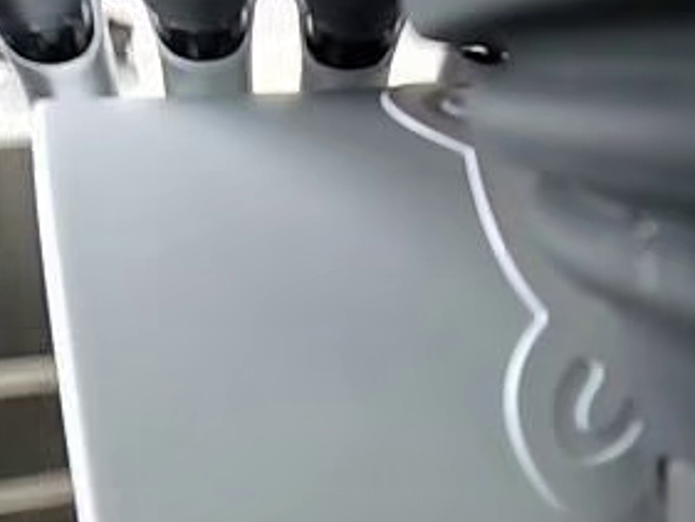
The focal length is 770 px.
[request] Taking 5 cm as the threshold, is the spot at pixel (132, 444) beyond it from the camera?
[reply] yes
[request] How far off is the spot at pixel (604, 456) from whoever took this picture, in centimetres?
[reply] About 8.5 cm.
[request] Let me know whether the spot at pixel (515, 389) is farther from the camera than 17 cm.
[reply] no
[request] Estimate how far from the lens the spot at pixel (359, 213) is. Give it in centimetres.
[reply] 8.4 cm or so.
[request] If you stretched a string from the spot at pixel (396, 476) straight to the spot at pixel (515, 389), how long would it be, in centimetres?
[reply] 1.6 cm or so.
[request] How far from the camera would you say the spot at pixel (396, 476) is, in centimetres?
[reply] The camera is 8.0 cm from the spot at pixel (396, 476).
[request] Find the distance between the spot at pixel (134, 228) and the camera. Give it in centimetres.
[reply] Somewhere near 8.0 cm.
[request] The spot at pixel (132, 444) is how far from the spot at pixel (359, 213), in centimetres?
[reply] I get 3.4 cm.
